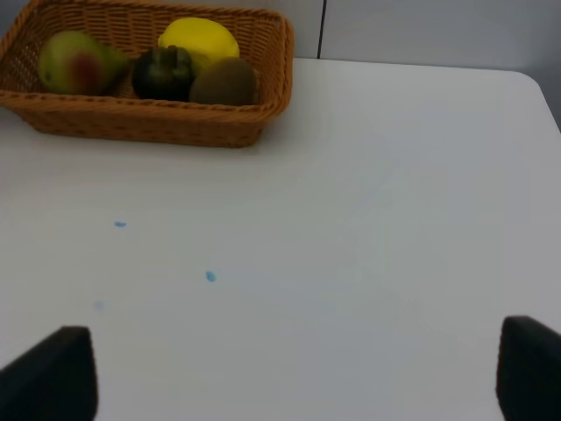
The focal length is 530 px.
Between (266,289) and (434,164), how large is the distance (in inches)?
10.01

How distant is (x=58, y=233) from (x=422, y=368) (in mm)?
344

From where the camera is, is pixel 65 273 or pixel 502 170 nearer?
pixel 65 273

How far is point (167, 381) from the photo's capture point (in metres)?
0.403

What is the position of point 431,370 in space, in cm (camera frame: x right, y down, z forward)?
(12.0, 12.2, 41.9)

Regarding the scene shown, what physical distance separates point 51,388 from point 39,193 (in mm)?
478

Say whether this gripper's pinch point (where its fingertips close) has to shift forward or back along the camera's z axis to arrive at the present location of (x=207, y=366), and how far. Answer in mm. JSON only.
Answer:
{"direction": "forward", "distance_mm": 293}

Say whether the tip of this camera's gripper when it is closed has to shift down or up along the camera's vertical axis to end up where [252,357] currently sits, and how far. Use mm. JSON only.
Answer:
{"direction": "down", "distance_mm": 82}

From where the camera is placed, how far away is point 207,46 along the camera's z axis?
59.4cm

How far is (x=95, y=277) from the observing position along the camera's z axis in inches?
18.31

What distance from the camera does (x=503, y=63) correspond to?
714 millimetres

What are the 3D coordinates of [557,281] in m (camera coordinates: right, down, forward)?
(0.253, 0.061, 0.486)

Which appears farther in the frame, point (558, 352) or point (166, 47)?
point (166, 47)

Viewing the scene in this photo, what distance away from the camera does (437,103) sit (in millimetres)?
672

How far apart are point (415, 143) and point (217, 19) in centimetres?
27.8

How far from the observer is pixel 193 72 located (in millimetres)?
579

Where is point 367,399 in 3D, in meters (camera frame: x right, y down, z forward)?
(0.067, 0.139, 0.401)

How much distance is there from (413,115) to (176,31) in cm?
29.8

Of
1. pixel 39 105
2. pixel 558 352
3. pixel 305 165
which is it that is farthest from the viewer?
pixel 305 165

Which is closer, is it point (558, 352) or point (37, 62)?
point (558, 352)

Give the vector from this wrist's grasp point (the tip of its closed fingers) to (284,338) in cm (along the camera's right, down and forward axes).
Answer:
(0.0, 7.0, 31.2)

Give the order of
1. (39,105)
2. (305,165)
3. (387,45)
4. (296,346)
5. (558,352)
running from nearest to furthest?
1. (558,352)
2. (296,346)
3. (39,105)
4. (305,165)
5. (387,45)

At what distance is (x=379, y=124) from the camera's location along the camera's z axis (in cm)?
63.8

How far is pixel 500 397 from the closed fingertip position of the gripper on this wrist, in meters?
0.046

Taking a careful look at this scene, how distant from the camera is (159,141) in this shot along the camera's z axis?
585mm

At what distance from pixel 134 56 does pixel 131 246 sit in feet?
0.969

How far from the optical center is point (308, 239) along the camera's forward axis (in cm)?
50.7
